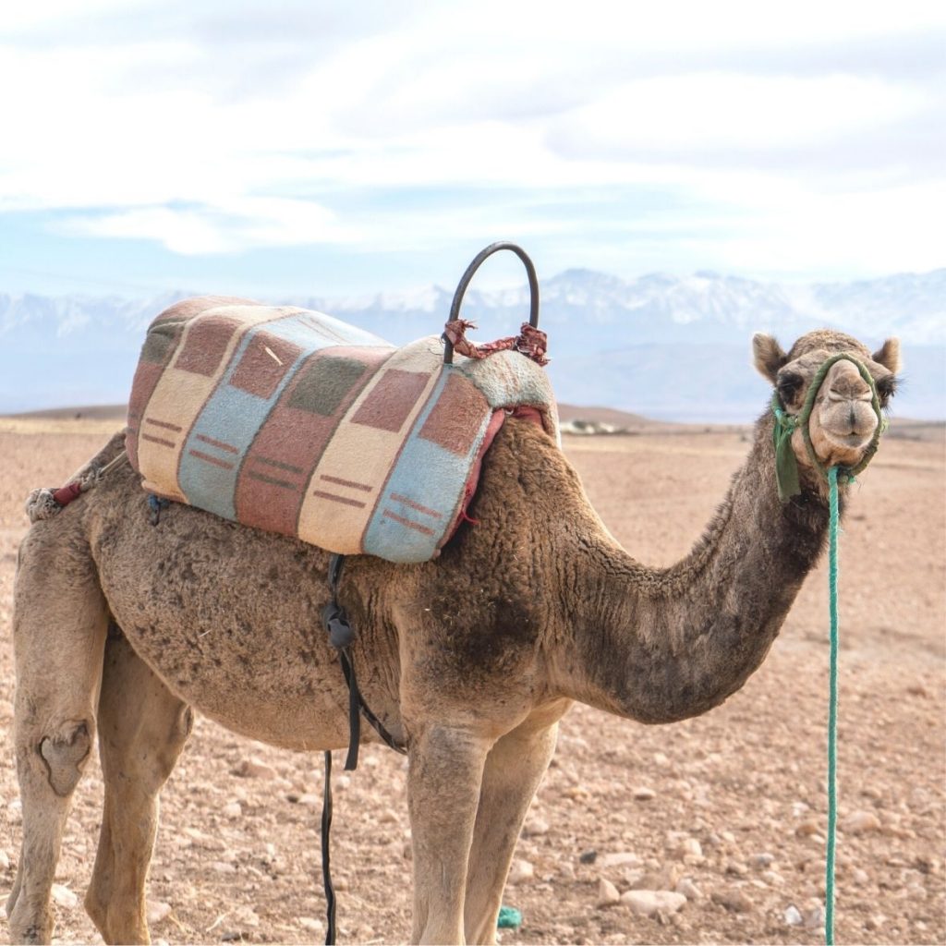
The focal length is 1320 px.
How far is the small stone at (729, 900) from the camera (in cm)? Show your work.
Edges: (711, 900), (751, 900)
Actual span ≈ 20.8 cm
Span in pixels = 751 - 711 = 40 px
Depth = focal length × actual span / span in pixels = 1320 × 20.8 / 40 = 686.4 cm
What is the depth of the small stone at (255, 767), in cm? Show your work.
Edges: (232, 770), (273, 770)
Actual span ≈ 24.3 cm
Span in pixels = 273 - 232 = 41 px
Depth = focal length × actual span / span in pixels = 1320 × 24.3 / 41 = 782.3 cm
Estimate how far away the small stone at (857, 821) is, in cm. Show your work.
Edges: (839, 827), (878, 818)
Actual span ≈ 24.7 cm
Span in pixels = √((878 - 839)² + (827 - 818)²) = 40 px
Depth = focal length × actual span / span in pixels = 1320 × 24.7 / 40 = 815.1 cm
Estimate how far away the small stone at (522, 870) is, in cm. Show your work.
Edges: (519, 858), (519, 885)
Actual span ≈ 14.6 cm
Span in pixels = 885 - 858 = 27 px
Depth = focal length × actual span / span in pixels = 1320 × 14.6 / 27 = 713.8 cm
